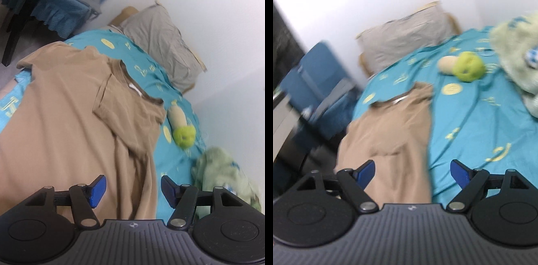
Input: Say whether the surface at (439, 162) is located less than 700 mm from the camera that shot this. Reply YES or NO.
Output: YES
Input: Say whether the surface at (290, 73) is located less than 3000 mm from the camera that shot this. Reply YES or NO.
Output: YES
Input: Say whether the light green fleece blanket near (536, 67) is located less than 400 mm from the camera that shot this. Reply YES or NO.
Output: YES
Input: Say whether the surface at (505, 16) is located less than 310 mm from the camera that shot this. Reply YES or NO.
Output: NO
